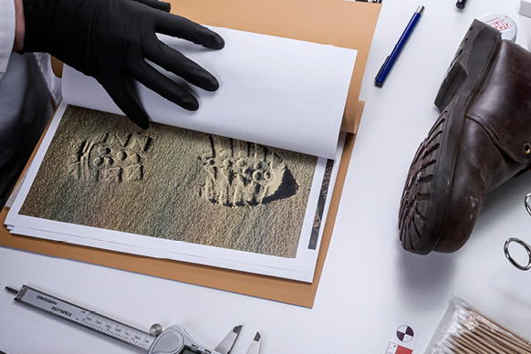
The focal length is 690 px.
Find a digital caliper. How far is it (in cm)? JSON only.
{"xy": [160, 344], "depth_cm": 58.7}
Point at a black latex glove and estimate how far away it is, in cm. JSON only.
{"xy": [115, 38], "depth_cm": 65.8}
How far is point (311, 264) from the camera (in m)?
0.626
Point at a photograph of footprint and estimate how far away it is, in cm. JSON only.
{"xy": [172, 185], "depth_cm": 66.1}
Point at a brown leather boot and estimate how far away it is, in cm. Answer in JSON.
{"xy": [485, 136], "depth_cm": 60.1}
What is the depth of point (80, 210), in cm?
65.6
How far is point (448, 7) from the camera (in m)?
0.768
